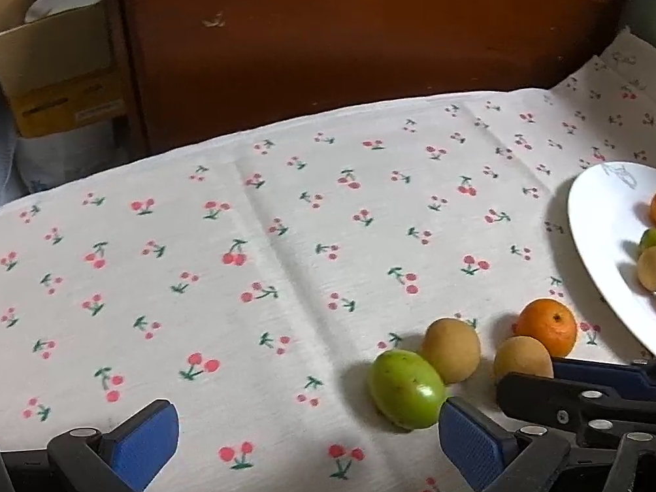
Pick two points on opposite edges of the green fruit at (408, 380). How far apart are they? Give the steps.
True size ≈ 3.0 cm
Endpoints: (394, 423), (418, 354)
Apparent size = √((418 − 394)² + (423 − 354)²) = 73 px
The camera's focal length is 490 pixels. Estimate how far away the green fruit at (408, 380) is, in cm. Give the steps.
Distance from the camera = focal length × true size / apparent size = 490 × 3.0 / 73 = 20.1 cm
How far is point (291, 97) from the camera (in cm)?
36.9
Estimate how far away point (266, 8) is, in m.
0.304
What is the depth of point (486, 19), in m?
0.346
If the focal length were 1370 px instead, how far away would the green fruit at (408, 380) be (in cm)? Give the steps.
Distance from the camera = focal length × true size / apparent size = 1370 × 3.0 / 73 = 56.3 cm
